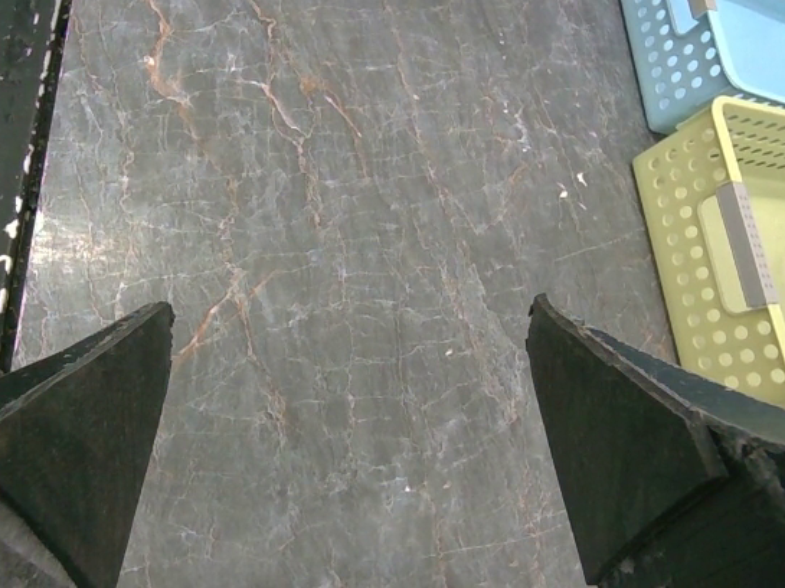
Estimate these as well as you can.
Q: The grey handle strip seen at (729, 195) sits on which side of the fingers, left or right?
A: right
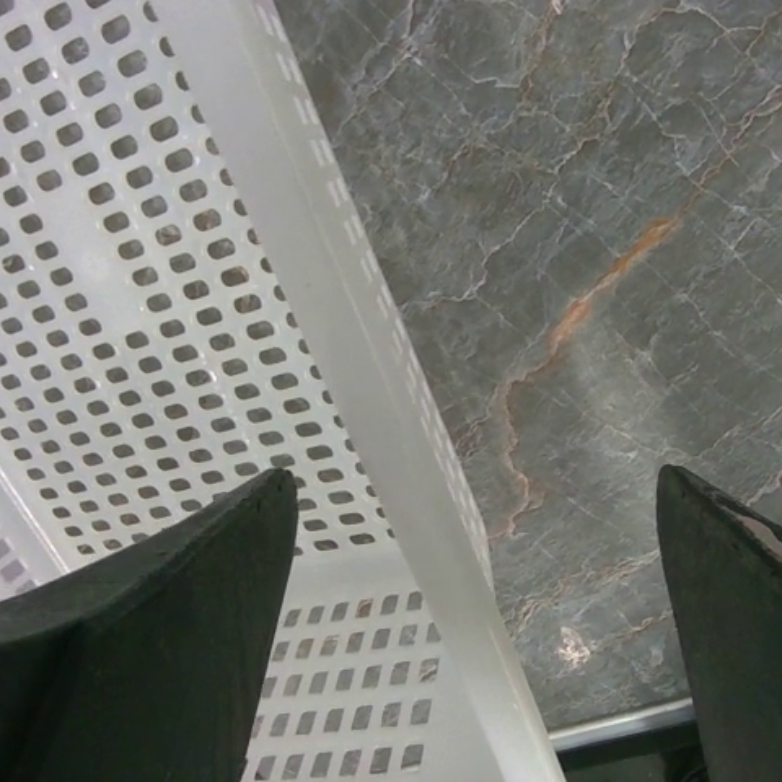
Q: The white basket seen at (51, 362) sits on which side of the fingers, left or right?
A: left
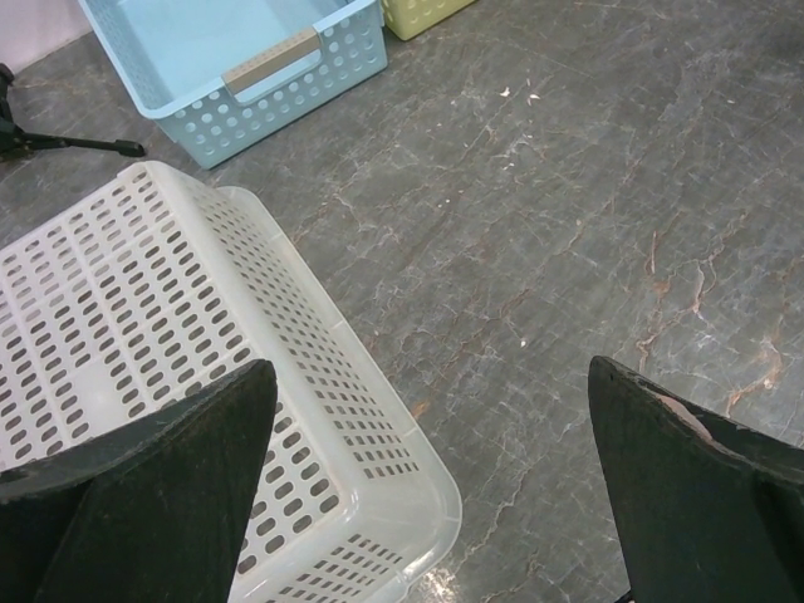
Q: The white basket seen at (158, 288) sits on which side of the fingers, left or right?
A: left
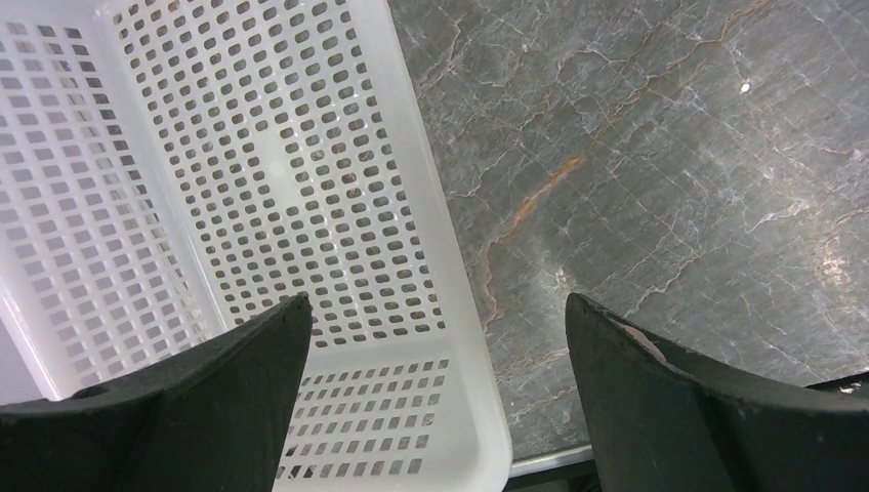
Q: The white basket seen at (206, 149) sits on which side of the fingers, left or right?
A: left
